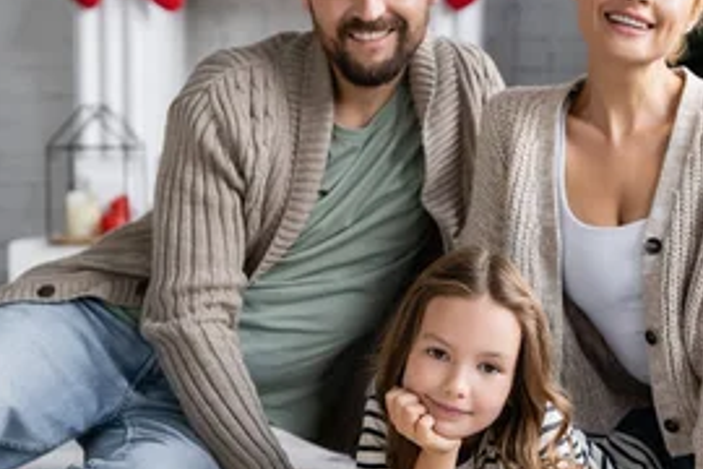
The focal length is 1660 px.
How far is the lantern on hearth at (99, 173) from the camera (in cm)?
435.9
